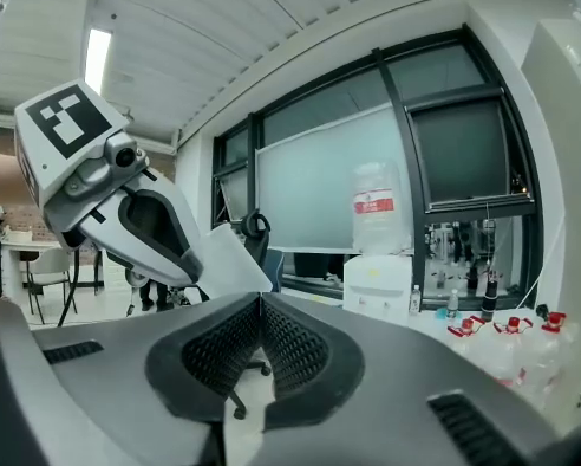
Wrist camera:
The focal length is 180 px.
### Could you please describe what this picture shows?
A wide-angle view from a robot's gripper shows its dark textured fingers in front, another white and grey robotic device with a black and white marker on the left, and a room with dark-framed windows, a water dispenser and clear jugs with red caps.

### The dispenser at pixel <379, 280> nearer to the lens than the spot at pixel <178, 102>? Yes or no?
Yes

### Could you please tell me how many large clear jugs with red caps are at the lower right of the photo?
There are three large clear jugs with red caps at the lower right.

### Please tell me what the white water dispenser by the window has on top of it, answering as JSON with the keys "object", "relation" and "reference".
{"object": "large clear water bottle with a red and white label", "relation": "on", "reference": "white water dispenser"}

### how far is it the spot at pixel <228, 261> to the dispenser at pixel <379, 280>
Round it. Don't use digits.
Seventy-seven centimetres

